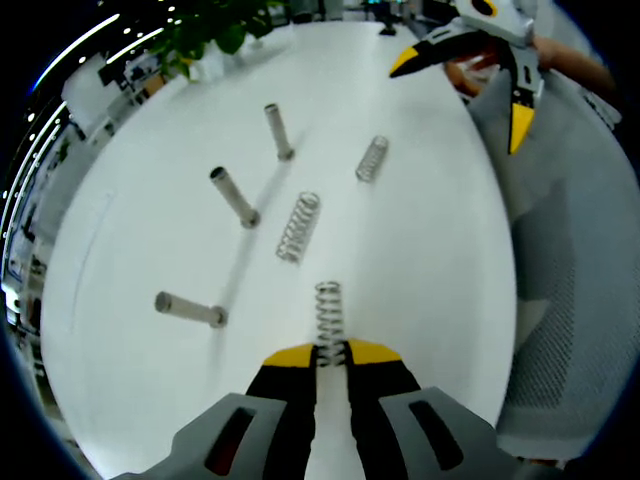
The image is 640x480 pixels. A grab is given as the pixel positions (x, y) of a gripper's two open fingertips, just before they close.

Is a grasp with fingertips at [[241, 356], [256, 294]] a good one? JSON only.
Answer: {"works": false, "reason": "misses"}

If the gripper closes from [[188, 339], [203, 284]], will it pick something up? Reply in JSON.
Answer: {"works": true}

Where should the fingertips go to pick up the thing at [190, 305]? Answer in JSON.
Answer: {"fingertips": [[191, 338], [199, 285]]}

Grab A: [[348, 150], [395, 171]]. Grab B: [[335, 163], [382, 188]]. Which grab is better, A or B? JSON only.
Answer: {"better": "A", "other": "slips"}

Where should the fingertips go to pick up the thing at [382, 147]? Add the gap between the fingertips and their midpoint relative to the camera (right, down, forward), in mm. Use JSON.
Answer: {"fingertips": [[356, 150], [392, 162]], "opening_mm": 35, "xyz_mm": [44, -81, 179]}

